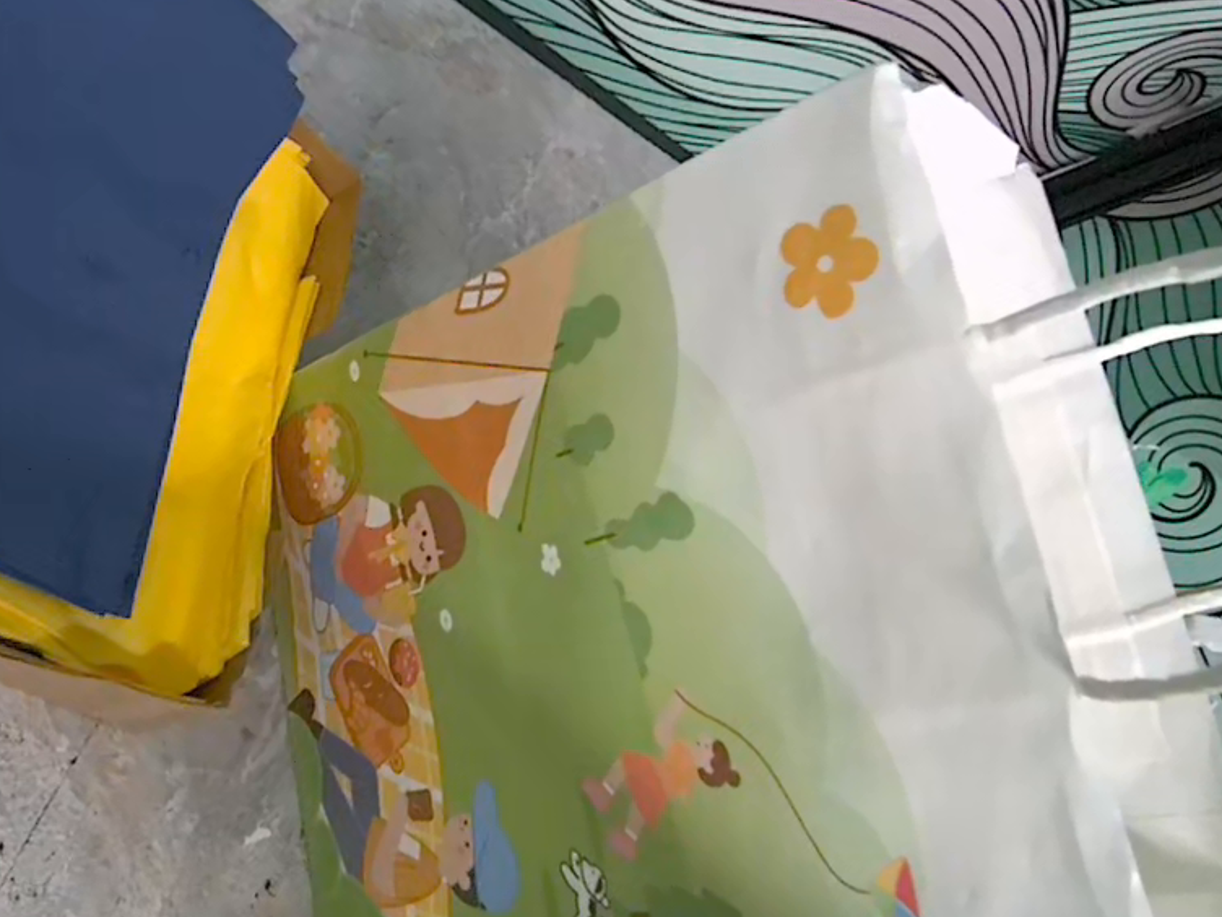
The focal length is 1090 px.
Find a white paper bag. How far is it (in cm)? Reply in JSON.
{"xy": [683, 613], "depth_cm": 29.4}
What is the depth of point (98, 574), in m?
0.33
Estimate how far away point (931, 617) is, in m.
0.25
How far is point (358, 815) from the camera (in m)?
0.38
